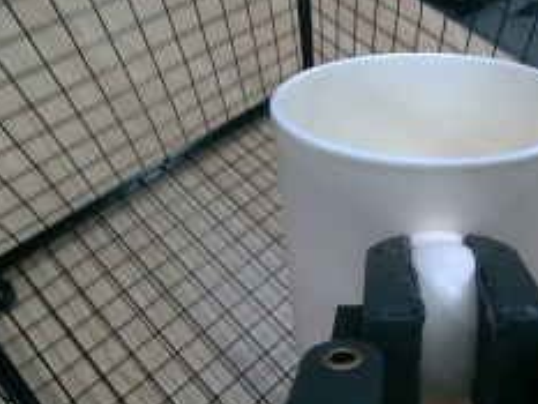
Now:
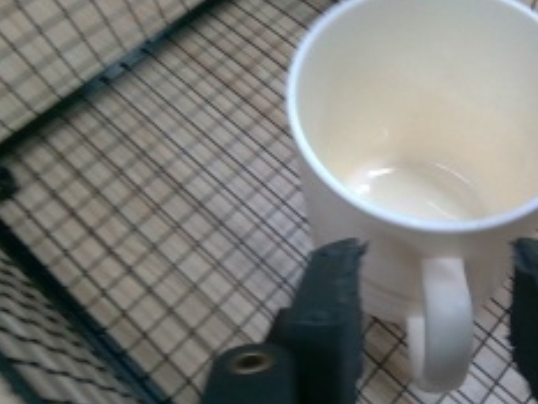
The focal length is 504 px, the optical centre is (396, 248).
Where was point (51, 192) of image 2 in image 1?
[51, 310]
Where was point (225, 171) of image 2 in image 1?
[231, 297]
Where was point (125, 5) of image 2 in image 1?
[150, 124]
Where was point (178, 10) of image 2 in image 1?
[201, 131]
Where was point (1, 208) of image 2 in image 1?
out of view
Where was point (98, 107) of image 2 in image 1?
[110, 223]
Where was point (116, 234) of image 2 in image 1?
[112, 359]
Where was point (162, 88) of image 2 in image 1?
[177, 206]
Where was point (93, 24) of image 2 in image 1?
[118, 143]
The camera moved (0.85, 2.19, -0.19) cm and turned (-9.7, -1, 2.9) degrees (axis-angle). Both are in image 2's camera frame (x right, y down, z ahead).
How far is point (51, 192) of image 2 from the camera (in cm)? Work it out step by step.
Match in image 1: (51, 310)
Lens distortion: small
With the camera's turn undone = (51, 310) rotated by (9.7, 1, -2.9) degrees = (68, 241)
Shift in y = 241 − 192 = 49 px
Pixels from centre = 241 − 248 = -7 px
Depth = (focal length × move down − pixels from centre × move ahead) ÷ shift = (504 × 2.19 − (-7) × (-0.19)) ÷ 49 = (1103.76 − 1.33) ÷ 49 = 1102.43 ÷ 49 = 22.5 cm
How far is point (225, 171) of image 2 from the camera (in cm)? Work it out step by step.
Match in image 1: (231, 297)
Lens distortion: small
With the camera's turn undone = (231, 297) rotated by (9.7, 1, -2.9) degrees = (242, 219)
Shift in y = 219 − 171 = 48 px
Pixels from centre = 219 − 248 = -29 px
Depth = (focal length × move down − pixels from centre × move ahead) ÷ shift = (504 × 2.19 − (-29) × (-0.19)) ÷ 48 = (1103.76 − 5.51) ÷ 48 = 1098.25 ÷ 48 = 22.9 cm
